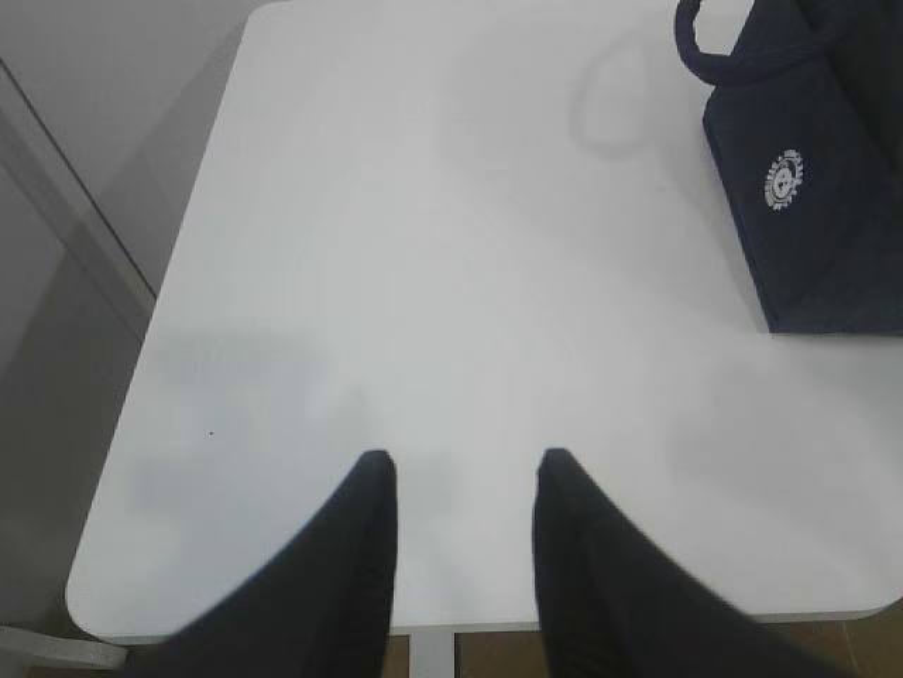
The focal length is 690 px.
Left or right: which way must the jaws travel to line up with the small white round logo? Answer: right
How far does the hand have to reach forward to get level with the small white round logo? (in m) Answer: about 0.257 metres
vertical distance from gripper axis to the small white round logo (tool frame)? (in m) Answer: 0.014 metres up
